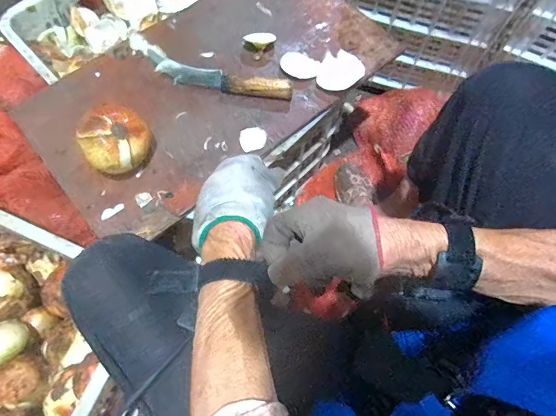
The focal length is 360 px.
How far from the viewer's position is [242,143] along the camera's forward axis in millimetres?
504

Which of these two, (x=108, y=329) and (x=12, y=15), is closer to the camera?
(x=108, y=329)

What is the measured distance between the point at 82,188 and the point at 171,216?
127 millimetres

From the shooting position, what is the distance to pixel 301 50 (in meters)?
0.582

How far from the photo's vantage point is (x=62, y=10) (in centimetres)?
65.6

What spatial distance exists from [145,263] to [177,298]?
0.046 m

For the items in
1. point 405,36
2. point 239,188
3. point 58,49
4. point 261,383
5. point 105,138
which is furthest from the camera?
point 405,36

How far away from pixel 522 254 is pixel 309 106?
0.350 metres

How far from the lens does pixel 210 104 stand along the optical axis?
20.87 inches

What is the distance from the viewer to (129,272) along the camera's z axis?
12.83 inches

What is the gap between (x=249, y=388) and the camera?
23.2 cm

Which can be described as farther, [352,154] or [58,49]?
[352,154]

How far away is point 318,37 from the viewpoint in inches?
23.25

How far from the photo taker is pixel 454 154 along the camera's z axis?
1.348ft

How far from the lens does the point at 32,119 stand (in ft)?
1.717

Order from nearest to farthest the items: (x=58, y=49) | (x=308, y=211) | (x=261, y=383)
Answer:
(x=261, y=383)
(x=308, y=211)
(x=58, y=49)

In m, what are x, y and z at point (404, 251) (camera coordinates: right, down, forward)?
(0.097, 0.033, 0.275)

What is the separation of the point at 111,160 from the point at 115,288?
0.190m

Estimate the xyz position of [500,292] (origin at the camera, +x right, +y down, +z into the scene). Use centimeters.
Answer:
(17.9, 6.8, 29.0)

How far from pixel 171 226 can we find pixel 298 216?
9.40 inches

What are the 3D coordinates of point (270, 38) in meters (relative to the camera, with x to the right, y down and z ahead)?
(-0.012, -0.266, 0.567)

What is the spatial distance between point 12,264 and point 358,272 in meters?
0.673
